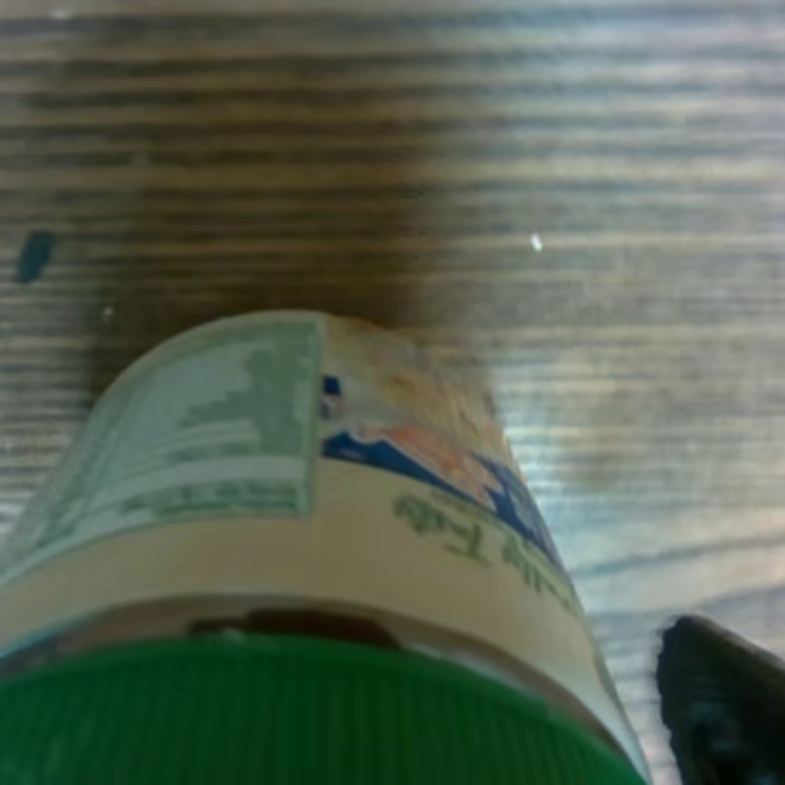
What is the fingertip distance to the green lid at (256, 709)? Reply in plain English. The green lid at (256, 709) lies roughly 0.054 metres from the fingertips.
